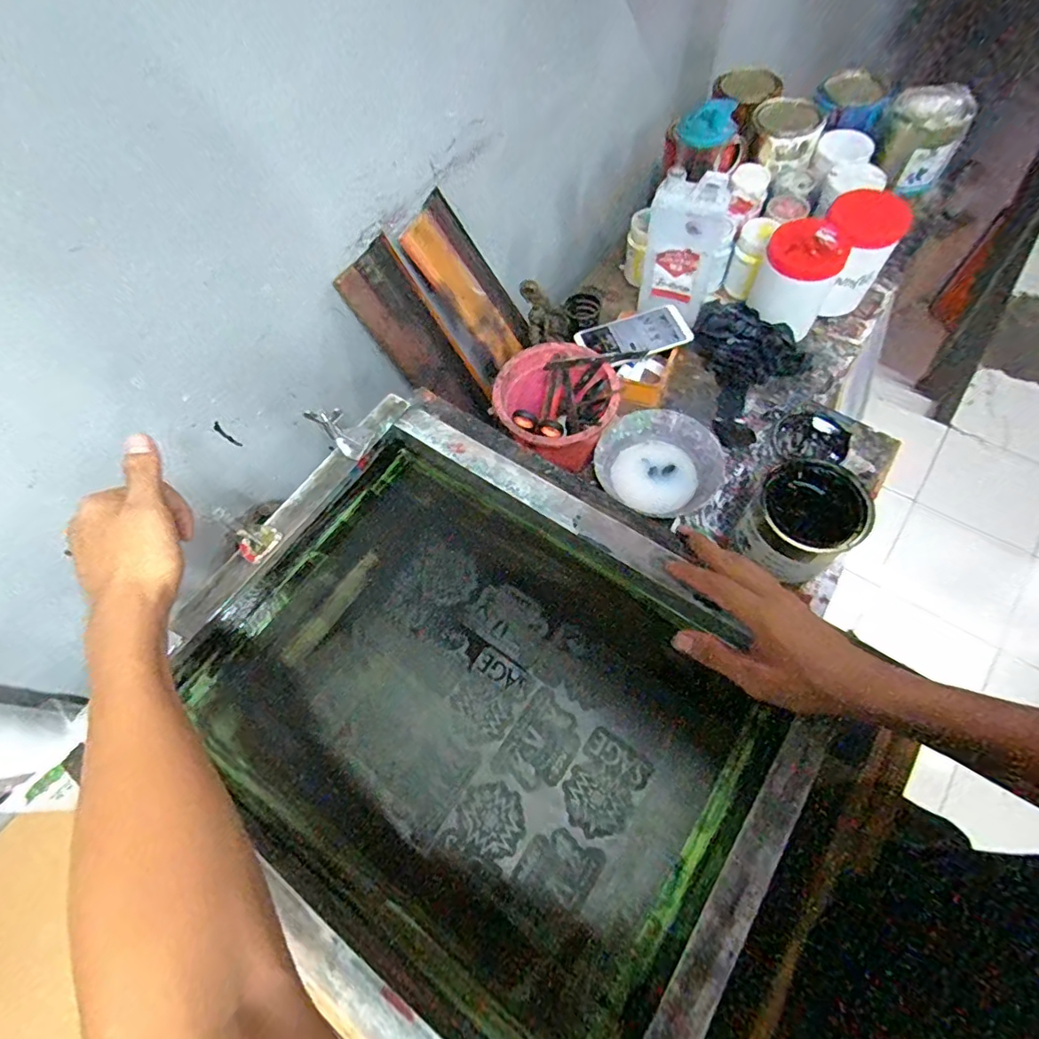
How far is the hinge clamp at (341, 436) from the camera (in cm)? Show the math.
Opposite edges: (305, 410), (363, 457)
True span parallel to the image plane ≈ 7.5 cm
Span in pixels = √((363 - 305)² + (457 - 410)²) = 75 px
Focal length ≈ 520 px
Distance from the camera = focal length · true span / span in pixels = 520 · 7.5 / 75 = 52.0 cm
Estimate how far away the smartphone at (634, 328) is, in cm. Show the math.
Opposite edges: (577, 345), (680, 312)
True span parallel to the image plane ≈ 15.8 cm
Span in pixels = √((680 - 577)² + (345 - 312)²) = 108 px
Distance from the camera = focal length · true span / span in pixels = 520 · 15.8 / 108 = 76.1 cm
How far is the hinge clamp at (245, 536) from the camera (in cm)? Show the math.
Opposite edges: (220, 524), (278, 502)
True span parallel to the image plane ≈ 5.8 cm
Span in pixels = √((278 - 220)² + (524 - 502)²) = 62 px
Distance from the camera = focal length · true span / span in pixels = 520 · 5.8 / 62 = 48.6 cm
